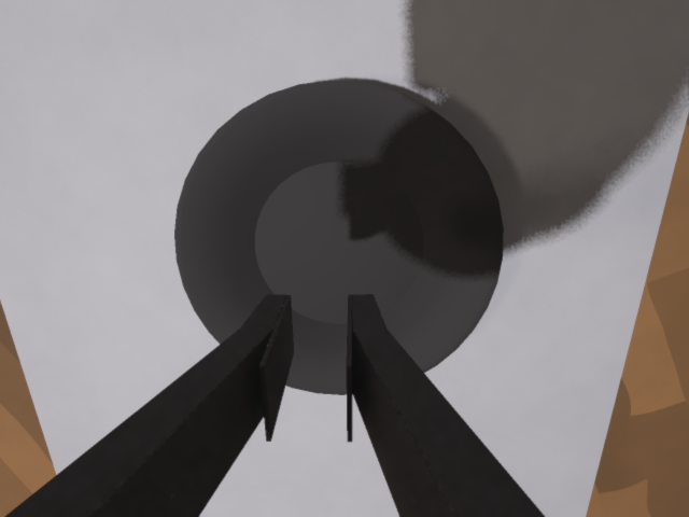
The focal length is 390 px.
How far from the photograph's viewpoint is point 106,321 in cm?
21.2

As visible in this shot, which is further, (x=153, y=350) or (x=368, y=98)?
(x=153, y=350)

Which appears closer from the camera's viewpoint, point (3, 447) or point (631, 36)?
point (631, 36)

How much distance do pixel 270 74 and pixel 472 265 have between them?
0.123 m

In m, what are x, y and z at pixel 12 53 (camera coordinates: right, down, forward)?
(-0.144, -0.089, 0.171)

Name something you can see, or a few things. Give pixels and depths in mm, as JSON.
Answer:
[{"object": "plate", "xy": [340, 224], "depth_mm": 187}]

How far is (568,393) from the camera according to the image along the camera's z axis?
219 mm

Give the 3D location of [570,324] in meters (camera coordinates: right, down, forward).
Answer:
(0.117, 0.034, 0.205)

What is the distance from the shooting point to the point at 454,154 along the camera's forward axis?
16.2 cm

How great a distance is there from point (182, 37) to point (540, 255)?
0.191 m

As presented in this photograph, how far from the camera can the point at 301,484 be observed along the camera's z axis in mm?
246

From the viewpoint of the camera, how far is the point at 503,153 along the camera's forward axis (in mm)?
178

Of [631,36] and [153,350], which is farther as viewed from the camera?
[153,350]

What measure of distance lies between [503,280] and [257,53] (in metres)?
0.156

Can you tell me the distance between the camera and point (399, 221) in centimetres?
18.6

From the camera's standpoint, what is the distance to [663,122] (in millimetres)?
172

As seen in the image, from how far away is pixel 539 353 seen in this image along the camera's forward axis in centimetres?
21.1

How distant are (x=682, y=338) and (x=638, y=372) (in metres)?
0.027
